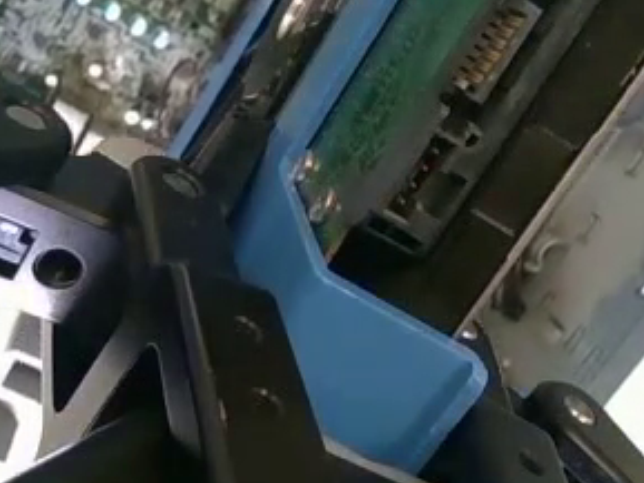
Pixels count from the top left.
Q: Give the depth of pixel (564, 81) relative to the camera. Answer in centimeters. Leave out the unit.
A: 12.3
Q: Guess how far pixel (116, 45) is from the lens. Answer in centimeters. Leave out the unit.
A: 43.2
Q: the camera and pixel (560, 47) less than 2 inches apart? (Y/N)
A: N
